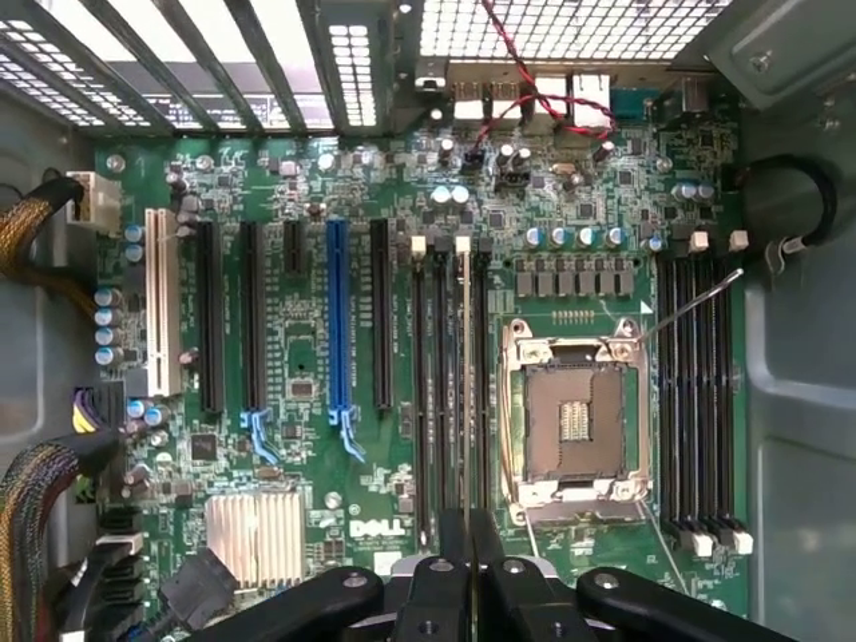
Input: I'm about to grab the ribbed silver heatsink. How wide is it?
1. 0.05 metres
2. 0.17 metres
3. 0.32 metres
4. 0.09 metres
Output: 1. 0.05 metres
Input: What is the distance between the camera and the ribbed silver heatsink?
1. 0.17 metres
2. 0.25 metres
3. 0.11 metres
Output: 2. 0.25 metres
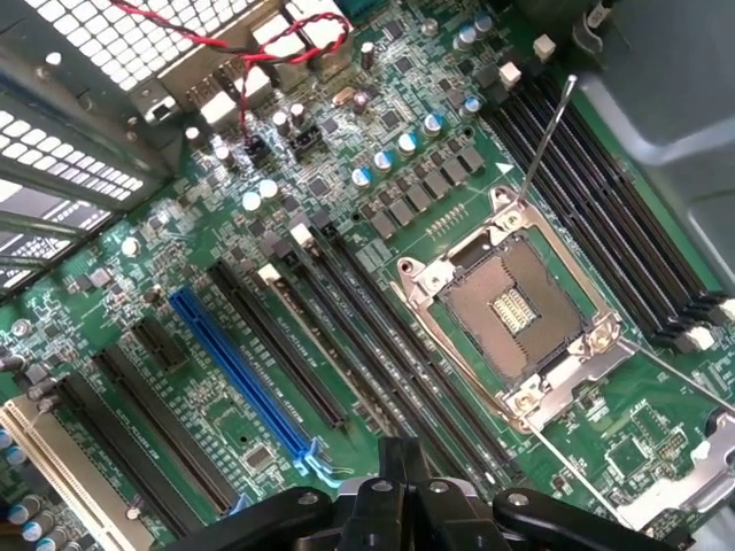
Input: I'm about to grab the CPU socket. How wide is it?
1. 0.05 metres
2. 0.08 metres
3. 0.03 metres
Output: 2. 0.08 metres
Input: What is the distance between the camera and the CPU socket?
1. 0.49 metres
2. 0.22 metres
3. 0.33 metres
4. 0.75 metres
Output: 2. 0.22 metres
